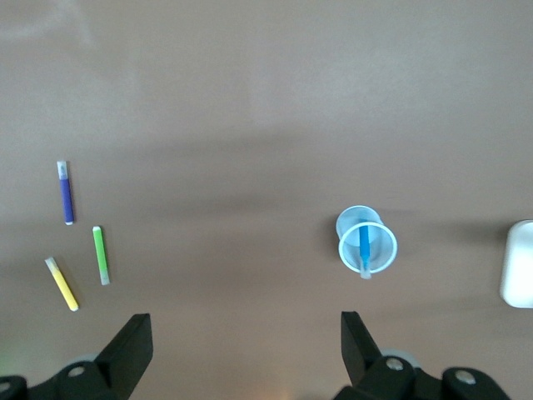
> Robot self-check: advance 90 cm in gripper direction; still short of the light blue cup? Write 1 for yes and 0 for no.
0
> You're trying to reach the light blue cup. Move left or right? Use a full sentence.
Measured against the claw, the light blue cup lies right.
